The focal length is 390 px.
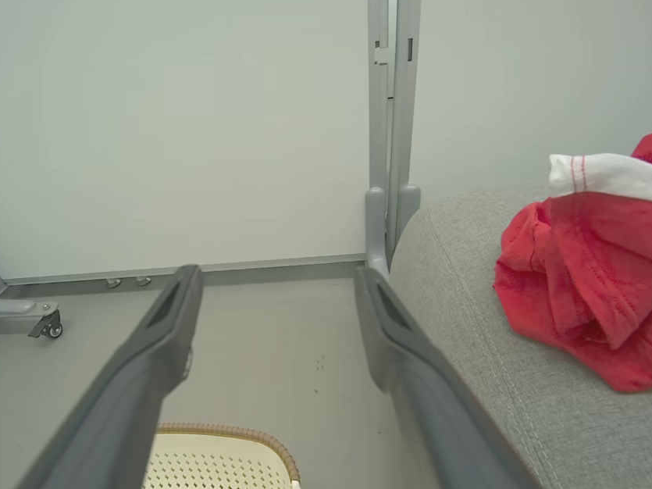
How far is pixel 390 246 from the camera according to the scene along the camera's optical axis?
0.877 metres

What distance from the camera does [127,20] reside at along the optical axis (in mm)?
616

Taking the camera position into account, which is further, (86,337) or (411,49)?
(86,337)

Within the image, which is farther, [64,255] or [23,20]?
[64,255]

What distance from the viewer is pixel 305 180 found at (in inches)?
31.46

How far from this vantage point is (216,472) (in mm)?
484

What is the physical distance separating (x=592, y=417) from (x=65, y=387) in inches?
32.90

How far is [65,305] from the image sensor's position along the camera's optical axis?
2.996 ft

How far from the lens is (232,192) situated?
80.1 cm

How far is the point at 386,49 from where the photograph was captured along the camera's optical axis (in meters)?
0.688

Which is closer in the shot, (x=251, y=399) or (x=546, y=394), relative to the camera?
(x=546, y=394)

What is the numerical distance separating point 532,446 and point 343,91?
0.619 metres

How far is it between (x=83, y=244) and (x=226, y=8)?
619 mm

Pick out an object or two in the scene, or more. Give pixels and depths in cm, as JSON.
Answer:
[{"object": "seat", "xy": [593, 450], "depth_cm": 24.4}, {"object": "clothing", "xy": [630, 277], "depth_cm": 24.0}]

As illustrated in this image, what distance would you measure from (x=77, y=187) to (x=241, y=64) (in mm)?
452

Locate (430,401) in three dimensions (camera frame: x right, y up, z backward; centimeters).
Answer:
(1.9, -2.8, -7.3)

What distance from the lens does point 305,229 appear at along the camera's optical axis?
33.86 inches

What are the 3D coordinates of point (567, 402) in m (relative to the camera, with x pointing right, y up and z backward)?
(0.154, -0.102, -0.270)
